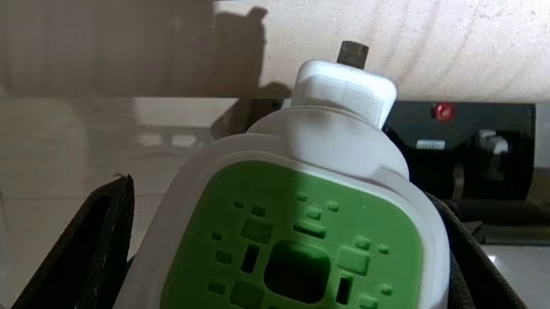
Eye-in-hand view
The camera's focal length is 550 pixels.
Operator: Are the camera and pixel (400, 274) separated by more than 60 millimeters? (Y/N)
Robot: Y
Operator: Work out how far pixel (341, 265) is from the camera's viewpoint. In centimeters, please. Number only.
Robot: 8.7
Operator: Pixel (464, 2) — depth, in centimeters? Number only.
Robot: 23.1
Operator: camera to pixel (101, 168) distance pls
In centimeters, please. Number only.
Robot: 106.9
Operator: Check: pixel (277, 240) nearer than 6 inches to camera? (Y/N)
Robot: Y
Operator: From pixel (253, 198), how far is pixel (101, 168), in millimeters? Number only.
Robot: 1035
